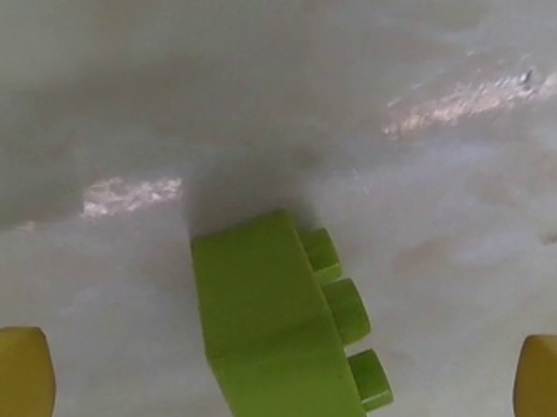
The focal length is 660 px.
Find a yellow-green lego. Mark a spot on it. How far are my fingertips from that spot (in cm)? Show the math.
Where the fingertips would meet: at (284, 365), depth ≈ 9.4 cm
Yellow-green lego: at (282, 354), depth ≈ 9.6 cm
Forward = object depth − fingertip depth = 9.6 − 9.4 = 0.2 cm
Right of the fingertips ≈ 0.0 cm
Down from the fingertips ≈ -0.1 cm
Straight-line distance = √(forward² + right² + down²) = √(0.2² + 0.0² + (-0.1)²) = 0.2 cm
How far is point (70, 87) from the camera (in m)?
0.107
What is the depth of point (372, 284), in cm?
13.3
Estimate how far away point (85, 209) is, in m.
0.115
